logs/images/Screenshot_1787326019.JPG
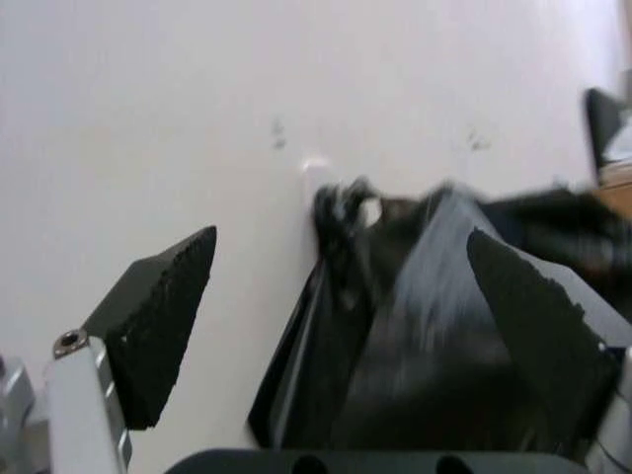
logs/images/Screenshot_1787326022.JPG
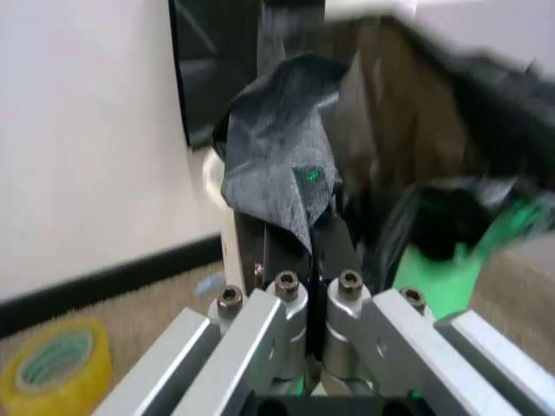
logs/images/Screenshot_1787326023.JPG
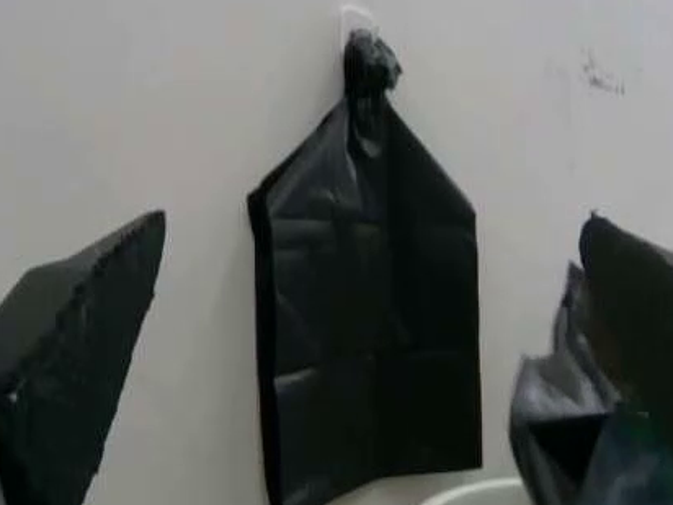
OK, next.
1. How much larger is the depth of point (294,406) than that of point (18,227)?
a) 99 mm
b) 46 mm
a
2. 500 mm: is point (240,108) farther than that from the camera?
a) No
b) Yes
b
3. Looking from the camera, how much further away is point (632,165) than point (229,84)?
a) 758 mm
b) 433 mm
b
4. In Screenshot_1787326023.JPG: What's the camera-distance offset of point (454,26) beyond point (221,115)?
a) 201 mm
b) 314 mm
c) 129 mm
a
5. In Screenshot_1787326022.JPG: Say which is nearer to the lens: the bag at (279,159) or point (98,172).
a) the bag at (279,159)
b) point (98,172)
a
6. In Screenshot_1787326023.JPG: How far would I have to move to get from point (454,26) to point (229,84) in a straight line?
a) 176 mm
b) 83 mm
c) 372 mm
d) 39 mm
c
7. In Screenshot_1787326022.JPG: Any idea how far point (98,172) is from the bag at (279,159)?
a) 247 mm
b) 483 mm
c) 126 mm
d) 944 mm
b
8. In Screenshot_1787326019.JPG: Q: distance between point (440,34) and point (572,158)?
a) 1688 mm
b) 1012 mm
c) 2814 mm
b
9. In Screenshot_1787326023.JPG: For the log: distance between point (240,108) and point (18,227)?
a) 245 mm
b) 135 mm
a
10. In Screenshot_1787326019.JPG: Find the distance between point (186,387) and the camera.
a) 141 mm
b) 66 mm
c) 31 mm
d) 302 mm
d
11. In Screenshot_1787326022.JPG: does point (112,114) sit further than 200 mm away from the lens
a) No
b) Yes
b
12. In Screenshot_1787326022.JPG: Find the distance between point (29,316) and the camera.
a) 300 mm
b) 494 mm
b
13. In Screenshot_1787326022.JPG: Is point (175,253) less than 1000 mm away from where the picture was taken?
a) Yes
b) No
a
